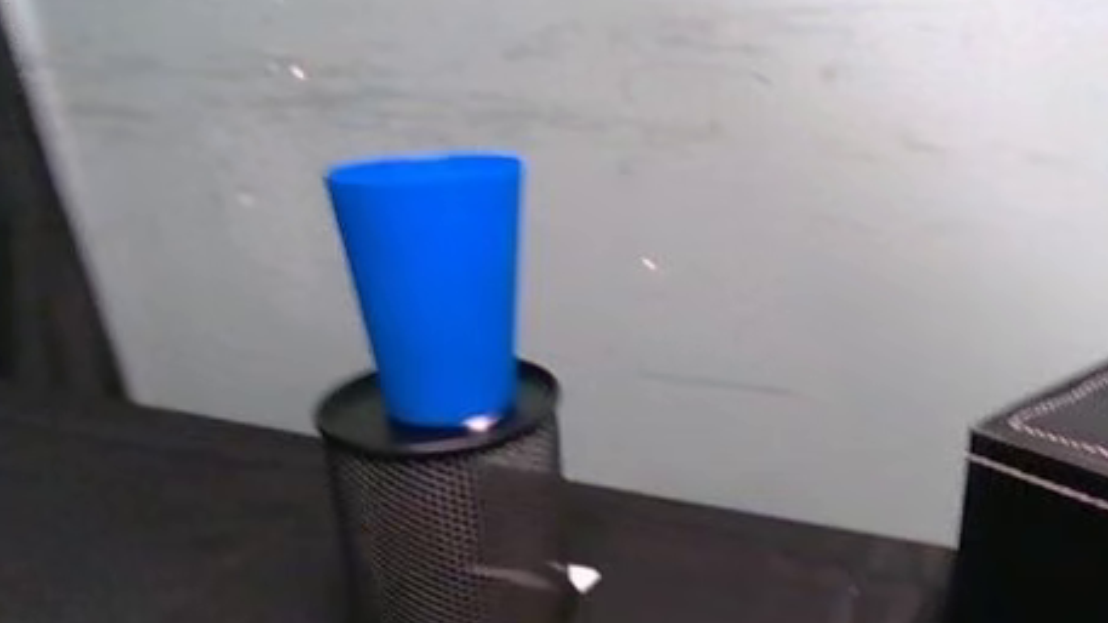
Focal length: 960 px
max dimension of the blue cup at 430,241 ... 9.5 cm
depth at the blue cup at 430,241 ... 28.7 cm
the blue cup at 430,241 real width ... 4.9 cm
